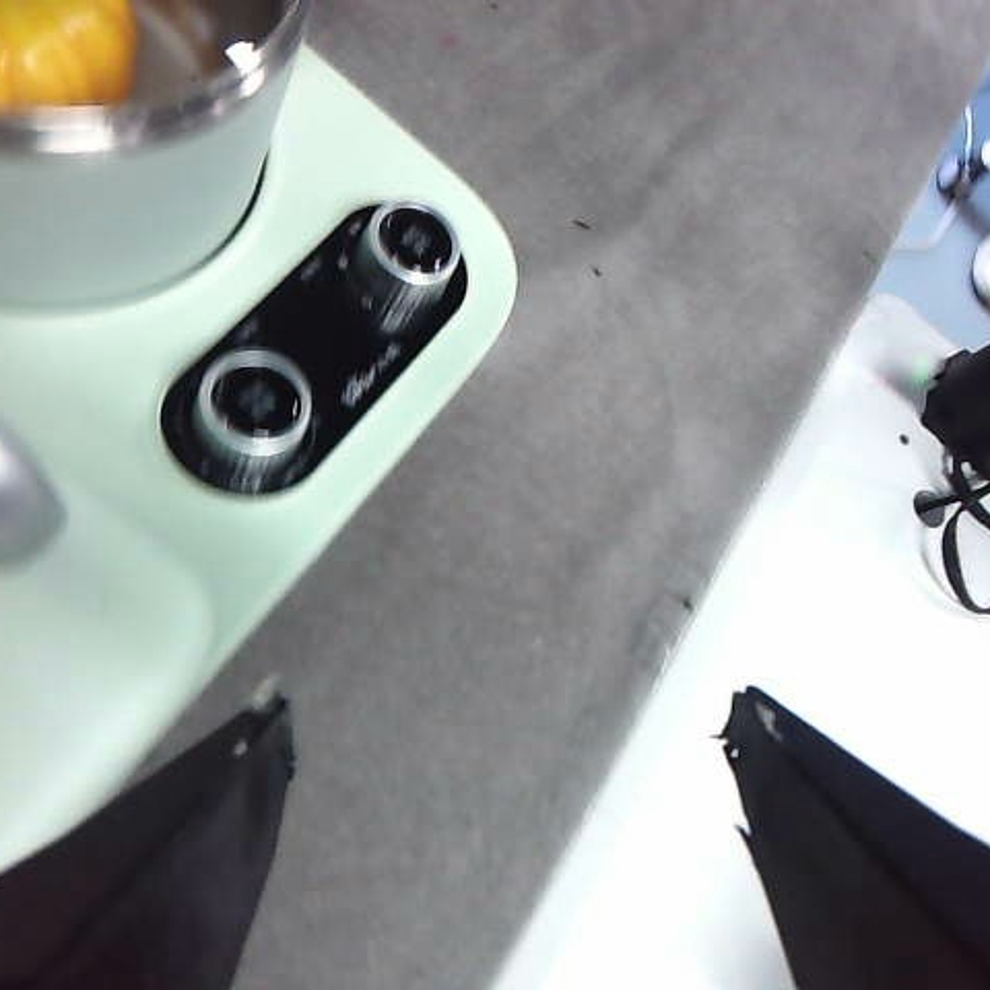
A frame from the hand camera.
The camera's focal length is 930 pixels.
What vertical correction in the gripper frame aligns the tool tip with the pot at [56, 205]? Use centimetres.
The up/down offset of the pot at [56, 205] from the tool axis, in the gripper frame, is 5.7 cm up.
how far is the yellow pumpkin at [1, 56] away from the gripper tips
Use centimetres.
23.3 cm in a straight line.
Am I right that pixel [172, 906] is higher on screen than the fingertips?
No.
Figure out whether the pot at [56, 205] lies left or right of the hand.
From what I can see, left.
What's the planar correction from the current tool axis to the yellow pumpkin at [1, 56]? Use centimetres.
Move 13.5 cm to the left and 9.3 cm up.
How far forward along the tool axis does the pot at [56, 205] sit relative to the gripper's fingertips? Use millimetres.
About 137 mm, forward only.
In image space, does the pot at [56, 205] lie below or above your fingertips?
The pot at [56, 205] appears above the fingertips in the frame.
